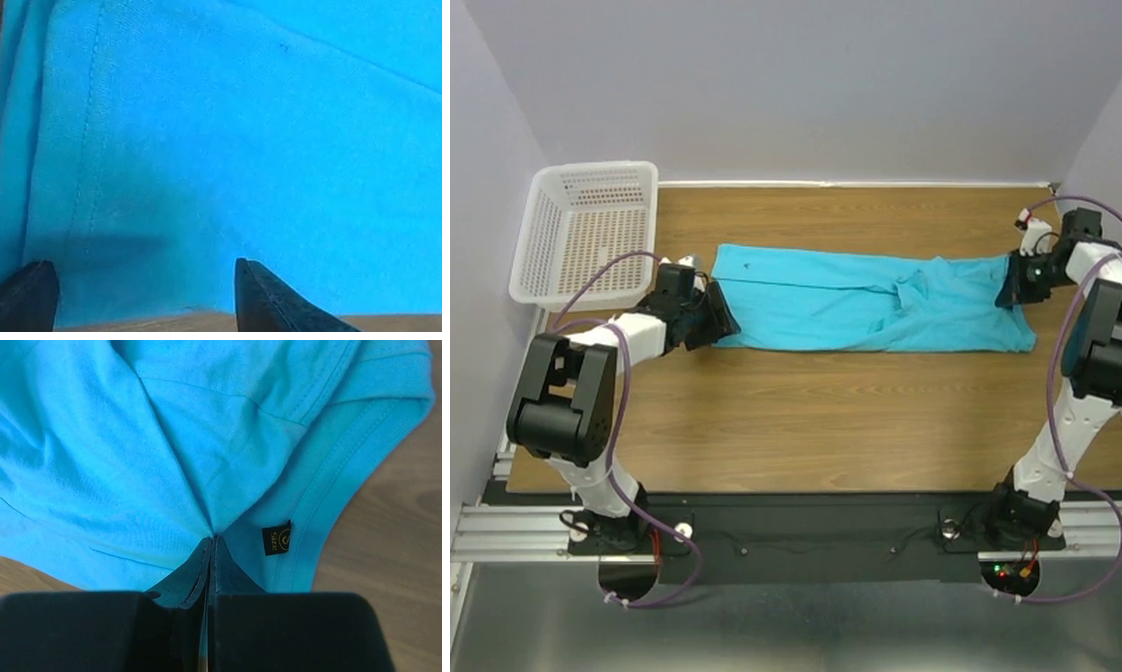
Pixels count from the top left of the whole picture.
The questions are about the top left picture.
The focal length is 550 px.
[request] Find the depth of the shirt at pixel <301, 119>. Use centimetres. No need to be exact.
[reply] Approx. 18 cm
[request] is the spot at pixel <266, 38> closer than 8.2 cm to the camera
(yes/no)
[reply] No
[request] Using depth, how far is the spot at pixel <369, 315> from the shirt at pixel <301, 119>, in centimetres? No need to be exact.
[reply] Approx. 10 cm
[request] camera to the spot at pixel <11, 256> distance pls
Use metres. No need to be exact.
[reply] Approx. 0.14 m
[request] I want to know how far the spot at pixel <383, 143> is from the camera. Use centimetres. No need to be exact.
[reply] Approx. 20 cm
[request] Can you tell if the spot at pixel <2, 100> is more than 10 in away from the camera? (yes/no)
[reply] No
